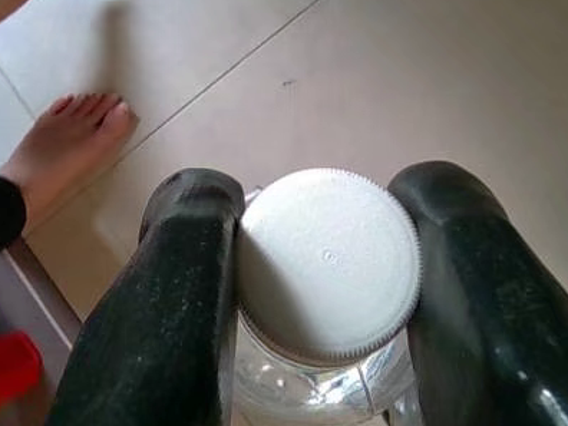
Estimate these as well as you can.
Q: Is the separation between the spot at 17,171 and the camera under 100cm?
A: yes
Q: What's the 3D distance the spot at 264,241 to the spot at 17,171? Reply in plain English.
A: Just about 59.3cm.
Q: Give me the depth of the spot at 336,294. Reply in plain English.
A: I'd estimate 8.0cm.
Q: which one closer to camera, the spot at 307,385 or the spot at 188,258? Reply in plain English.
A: That would be the spot at 188,258.
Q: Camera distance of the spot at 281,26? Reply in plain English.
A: Roughly 65.2cm from the viewpoint.
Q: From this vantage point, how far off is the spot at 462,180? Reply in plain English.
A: Estimated at 8.9cm.
